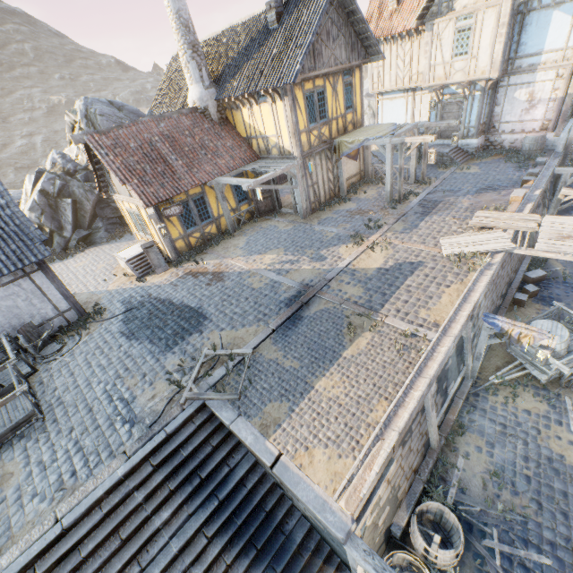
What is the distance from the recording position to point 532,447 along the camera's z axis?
7.86 meters

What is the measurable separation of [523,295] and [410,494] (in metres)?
9.33

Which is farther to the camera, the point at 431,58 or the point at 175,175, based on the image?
the point at 431,58

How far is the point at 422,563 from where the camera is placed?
5938 millimetres

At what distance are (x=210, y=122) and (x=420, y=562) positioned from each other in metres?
18.1

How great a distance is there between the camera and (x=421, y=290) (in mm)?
8906

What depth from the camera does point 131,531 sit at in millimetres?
5727

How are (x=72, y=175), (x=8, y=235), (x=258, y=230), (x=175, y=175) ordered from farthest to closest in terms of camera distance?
(x=72, y=175), (x=258, y=230), (x=175, y=175), (x=8, y=235)

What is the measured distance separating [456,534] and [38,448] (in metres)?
10.0

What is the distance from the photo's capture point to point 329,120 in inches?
558

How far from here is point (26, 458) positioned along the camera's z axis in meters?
6.87

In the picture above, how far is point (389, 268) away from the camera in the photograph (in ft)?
33.3

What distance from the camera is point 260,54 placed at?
41.9 ft

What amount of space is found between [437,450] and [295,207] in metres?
12.1

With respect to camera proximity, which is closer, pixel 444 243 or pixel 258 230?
pixel 444 243

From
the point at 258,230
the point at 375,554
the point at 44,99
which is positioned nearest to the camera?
the point at 375,554

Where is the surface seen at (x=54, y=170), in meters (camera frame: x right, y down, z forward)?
(-14.51, -7.24, 17.89)

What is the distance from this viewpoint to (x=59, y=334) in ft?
34.2

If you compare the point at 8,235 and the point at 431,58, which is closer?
the point at 8,235

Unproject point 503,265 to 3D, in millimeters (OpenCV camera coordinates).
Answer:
(8206, -795, 10828)

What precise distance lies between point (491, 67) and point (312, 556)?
71.7 feet

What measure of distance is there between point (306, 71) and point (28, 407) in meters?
15.3

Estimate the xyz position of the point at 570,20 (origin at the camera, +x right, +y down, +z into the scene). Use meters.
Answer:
(13.05, -12.22, 13.15)
